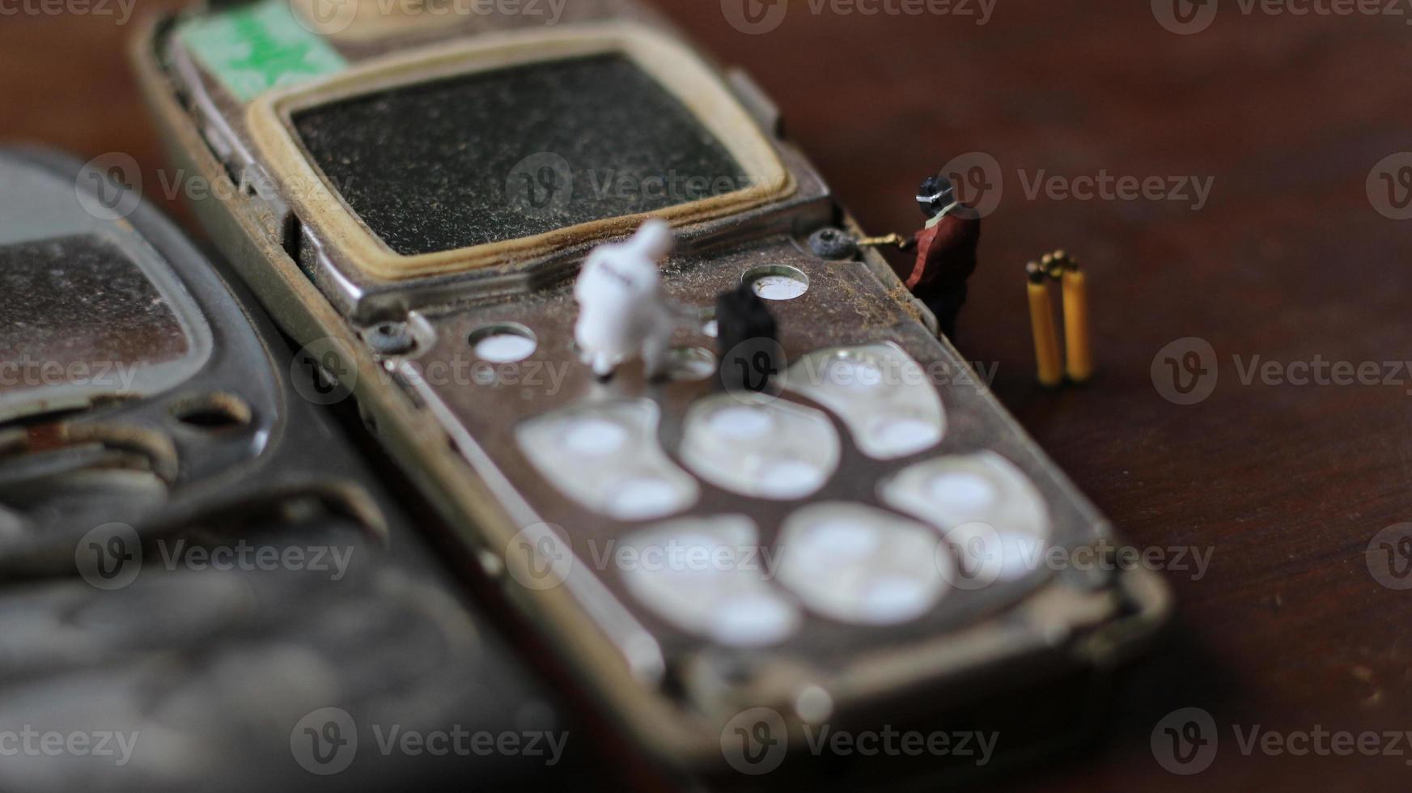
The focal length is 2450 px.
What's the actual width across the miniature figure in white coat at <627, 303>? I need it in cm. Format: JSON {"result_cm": 1}
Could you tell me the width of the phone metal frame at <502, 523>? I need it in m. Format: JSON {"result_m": 0.04}
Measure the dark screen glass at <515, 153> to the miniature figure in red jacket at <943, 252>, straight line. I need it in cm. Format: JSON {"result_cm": 4}
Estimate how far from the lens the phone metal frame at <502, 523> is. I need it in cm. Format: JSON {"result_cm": 19}
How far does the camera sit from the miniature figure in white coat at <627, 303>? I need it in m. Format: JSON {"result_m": 0.19}
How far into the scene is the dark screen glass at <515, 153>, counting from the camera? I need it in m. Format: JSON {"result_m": 0.22}
